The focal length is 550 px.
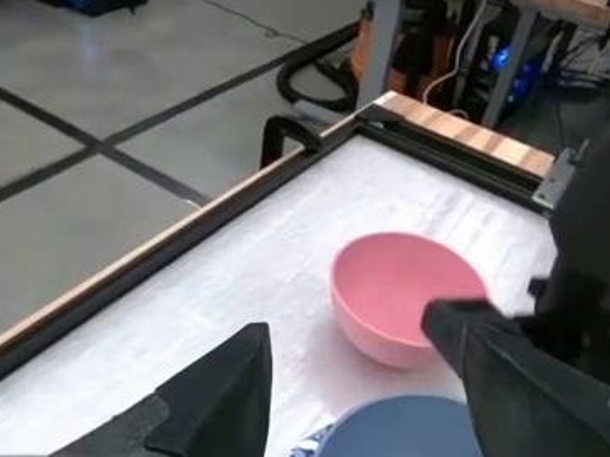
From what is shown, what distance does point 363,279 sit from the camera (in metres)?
0.56

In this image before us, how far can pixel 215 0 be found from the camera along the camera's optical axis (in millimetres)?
4647

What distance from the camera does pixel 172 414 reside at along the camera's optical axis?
2.68 inches

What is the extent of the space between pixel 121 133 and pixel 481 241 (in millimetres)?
2370

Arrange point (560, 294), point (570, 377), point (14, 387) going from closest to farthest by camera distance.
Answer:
point (570, 377) < point (560, 294) < point (14, 387)

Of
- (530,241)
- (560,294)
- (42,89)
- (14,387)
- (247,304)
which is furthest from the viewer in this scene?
(42,89)

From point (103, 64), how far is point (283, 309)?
3.22m

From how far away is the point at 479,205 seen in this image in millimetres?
791

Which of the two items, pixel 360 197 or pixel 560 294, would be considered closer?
pixel 560 294

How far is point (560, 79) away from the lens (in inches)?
127.46

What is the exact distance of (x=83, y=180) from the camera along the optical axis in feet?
7.84

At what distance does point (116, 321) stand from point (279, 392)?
18.3cm

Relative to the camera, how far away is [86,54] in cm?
345.8

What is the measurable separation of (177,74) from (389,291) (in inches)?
122.17

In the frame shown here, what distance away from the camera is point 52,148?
256.9 centimetres

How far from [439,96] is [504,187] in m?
2.55

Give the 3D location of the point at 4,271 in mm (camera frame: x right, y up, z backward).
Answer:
(-1046, -150, -1898)

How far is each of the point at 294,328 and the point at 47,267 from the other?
1.64 meters

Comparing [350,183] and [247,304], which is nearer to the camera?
[247,304]

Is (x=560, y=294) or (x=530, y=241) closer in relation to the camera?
(x=560, y=294)

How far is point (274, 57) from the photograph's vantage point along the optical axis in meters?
3.81

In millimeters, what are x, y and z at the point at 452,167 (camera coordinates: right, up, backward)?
(230, 95, -848)

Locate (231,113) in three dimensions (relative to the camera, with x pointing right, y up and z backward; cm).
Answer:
(-40.8, 63.4, -306.0)
